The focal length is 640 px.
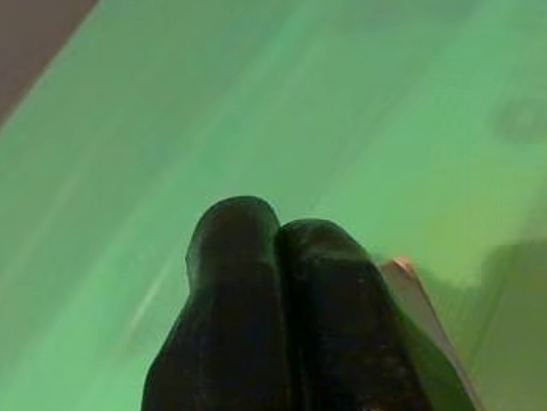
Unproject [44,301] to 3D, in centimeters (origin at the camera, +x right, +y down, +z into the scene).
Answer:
(-8.9, 3.7, 24.0)

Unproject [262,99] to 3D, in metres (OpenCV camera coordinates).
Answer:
(-0.005, -0.043, 0.257)

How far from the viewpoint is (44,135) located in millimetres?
304

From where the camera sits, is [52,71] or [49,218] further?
[52,71]

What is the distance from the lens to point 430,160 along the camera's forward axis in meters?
0.21

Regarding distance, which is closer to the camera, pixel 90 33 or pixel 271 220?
pixel 271 220

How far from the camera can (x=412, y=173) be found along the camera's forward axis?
0.21 meters

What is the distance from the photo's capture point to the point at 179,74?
0.29 meters

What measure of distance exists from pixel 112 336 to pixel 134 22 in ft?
0.58

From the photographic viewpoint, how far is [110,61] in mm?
316

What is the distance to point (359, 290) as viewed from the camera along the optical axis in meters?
0.07

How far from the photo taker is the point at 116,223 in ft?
0.82

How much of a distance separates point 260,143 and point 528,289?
11.1 cm

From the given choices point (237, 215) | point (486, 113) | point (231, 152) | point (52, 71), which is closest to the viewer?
point (237, 215)

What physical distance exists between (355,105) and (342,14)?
2.06 inches

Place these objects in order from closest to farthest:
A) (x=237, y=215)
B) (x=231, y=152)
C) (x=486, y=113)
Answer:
(x=237, y=215), (x=486, y=113), (x=231, y=152)

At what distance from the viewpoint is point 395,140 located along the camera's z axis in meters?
0.22

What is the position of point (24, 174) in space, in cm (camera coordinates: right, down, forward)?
(-11.8, -1.4, 29.4)

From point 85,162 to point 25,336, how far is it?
0.274 ft

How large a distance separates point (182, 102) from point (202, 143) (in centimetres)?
3.0

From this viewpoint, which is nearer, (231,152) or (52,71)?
(231,152)

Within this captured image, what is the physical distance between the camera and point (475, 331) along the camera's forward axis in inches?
6.79

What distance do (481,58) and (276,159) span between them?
79mm
